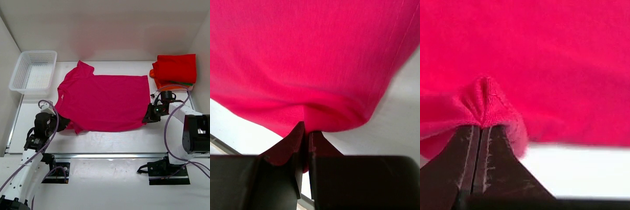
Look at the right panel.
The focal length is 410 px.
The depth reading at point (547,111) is 32.0cm.
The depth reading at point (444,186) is 8.6cm.
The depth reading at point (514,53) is 29.8cm.
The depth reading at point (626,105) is 37.2cm.
